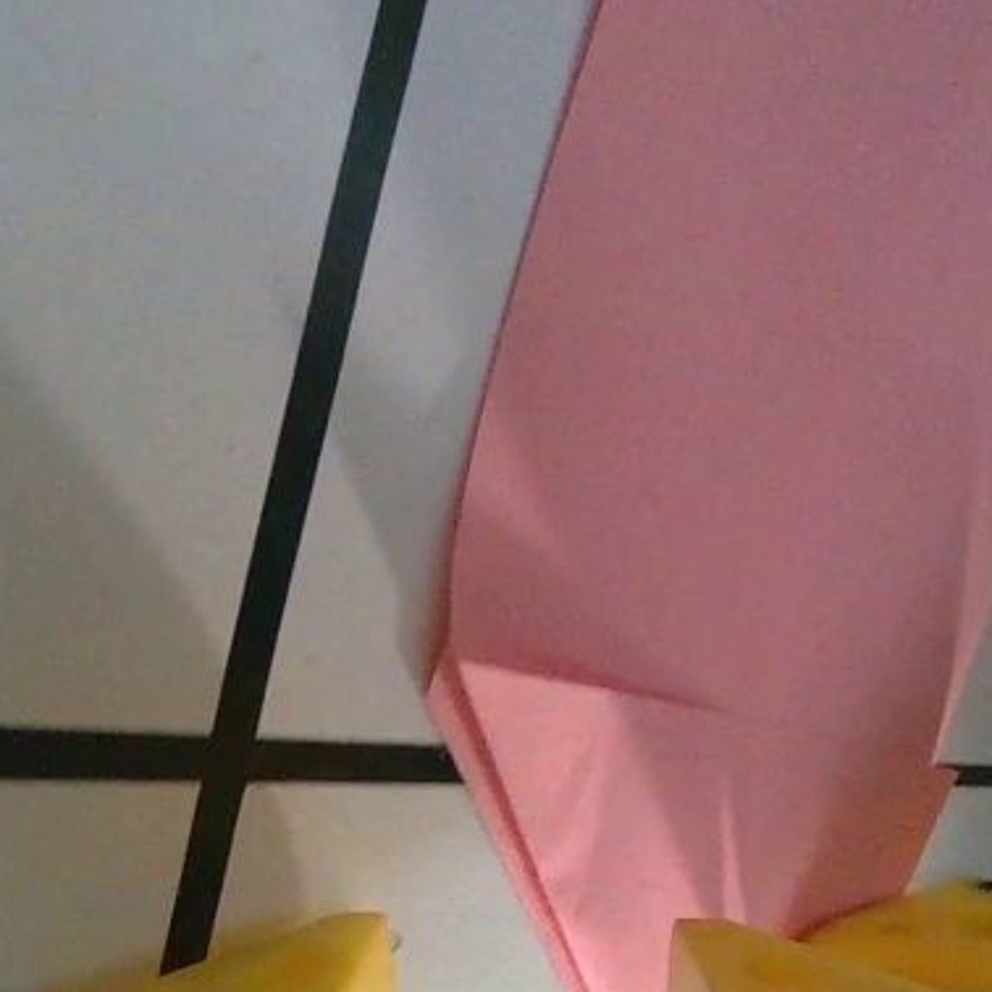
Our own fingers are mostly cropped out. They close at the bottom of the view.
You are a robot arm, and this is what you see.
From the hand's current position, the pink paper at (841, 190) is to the right.
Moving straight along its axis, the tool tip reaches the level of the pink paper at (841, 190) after 56 millimeters.
